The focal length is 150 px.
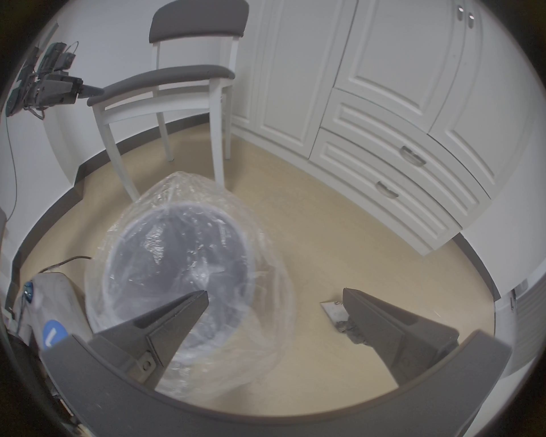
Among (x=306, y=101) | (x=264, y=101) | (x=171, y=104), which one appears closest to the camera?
(x=171, y=104)

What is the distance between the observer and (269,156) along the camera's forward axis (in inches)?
32.94

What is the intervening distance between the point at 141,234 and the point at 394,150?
774 millimetres

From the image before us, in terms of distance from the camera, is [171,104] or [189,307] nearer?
[189,307]

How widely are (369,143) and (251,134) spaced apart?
2.320 feet

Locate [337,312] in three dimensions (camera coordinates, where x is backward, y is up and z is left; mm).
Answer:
(-327, -245, -171)

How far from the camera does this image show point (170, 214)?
22.3 cm

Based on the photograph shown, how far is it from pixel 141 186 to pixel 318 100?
888mm

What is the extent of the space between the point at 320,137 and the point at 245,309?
2.332ft

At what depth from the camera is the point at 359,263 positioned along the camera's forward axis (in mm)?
477

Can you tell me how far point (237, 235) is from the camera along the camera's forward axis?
0.699 feet

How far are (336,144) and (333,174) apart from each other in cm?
15.7

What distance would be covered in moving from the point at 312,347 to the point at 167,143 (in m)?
1.005

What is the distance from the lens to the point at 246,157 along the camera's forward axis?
2.604 feet

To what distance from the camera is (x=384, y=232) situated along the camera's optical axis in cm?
59.7

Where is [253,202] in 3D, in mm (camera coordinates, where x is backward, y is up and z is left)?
(-584, 65, 78)

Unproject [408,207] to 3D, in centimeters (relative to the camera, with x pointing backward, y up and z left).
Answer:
(-49.5, 4.7, -58.8)

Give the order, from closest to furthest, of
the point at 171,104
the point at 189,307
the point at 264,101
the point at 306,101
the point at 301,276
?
the point at 189,307, the point at 171,104, the point at 301,276, the point at 306,101, the point at 264,101

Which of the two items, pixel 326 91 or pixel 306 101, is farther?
pixel 306 101

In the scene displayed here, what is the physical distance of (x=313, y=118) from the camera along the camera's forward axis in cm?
57.4

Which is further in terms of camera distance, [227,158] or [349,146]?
[227,158]

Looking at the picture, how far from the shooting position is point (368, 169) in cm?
54.6

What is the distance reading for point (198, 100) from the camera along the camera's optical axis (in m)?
0.249
